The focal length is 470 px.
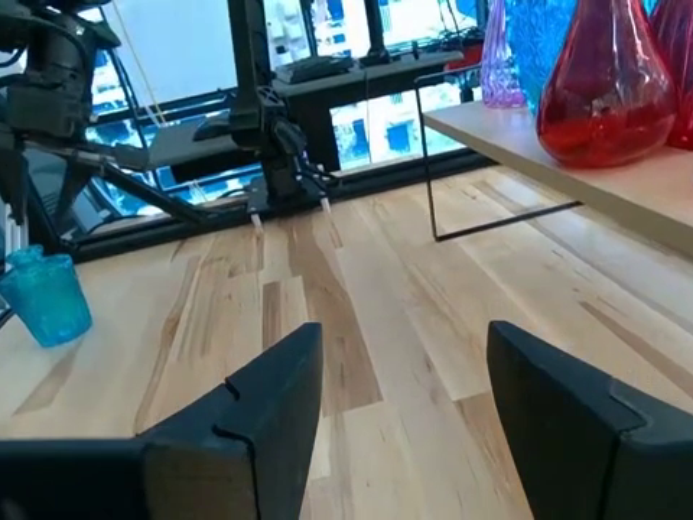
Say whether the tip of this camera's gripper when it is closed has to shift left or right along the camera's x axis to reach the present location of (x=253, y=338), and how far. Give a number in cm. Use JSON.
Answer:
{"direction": "left", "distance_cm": 10.0}

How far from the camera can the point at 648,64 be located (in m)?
0.213

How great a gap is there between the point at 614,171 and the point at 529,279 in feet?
0.695

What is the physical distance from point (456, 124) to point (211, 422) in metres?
0.383

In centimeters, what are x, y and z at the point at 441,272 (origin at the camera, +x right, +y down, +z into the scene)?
(9.8, 1.3, 47.8)

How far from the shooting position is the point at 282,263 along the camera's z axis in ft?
1.887

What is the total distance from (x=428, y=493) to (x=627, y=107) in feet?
0.736

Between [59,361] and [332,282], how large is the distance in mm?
279

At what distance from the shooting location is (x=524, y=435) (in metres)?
0.086

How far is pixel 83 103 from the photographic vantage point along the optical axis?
0.457m

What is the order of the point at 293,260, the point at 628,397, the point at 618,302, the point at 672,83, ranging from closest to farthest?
the point at 628,397 → the point at 672,83 → the point at 618,302 → the point at 293,260

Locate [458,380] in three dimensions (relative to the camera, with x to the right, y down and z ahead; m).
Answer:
(0.080, 0.086, 0.333)

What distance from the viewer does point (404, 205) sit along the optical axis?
0.668m

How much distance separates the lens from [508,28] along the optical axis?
321mm

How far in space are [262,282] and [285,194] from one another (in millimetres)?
233

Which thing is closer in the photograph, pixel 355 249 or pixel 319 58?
pixel 355 249

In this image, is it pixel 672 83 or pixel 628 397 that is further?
pixel 672 83

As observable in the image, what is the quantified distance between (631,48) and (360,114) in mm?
980

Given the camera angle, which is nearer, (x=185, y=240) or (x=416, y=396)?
(x=416, y=396)

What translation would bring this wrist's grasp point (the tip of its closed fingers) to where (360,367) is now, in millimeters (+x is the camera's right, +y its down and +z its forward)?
(-4, 66, 260)

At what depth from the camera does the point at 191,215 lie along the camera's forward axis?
72.2cm

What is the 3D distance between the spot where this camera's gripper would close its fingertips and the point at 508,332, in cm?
2.3

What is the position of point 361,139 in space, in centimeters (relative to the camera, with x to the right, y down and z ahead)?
(4.0, -30.1, 117.2)

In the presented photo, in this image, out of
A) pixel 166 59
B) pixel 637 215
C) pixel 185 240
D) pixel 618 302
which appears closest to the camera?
pixel 637 215

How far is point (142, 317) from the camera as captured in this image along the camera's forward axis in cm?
52.2

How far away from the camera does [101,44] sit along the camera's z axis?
0.493m

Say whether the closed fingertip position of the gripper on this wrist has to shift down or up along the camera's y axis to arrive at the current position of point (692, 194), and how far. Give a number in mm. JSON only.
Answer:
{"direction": "up", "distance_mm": 47}
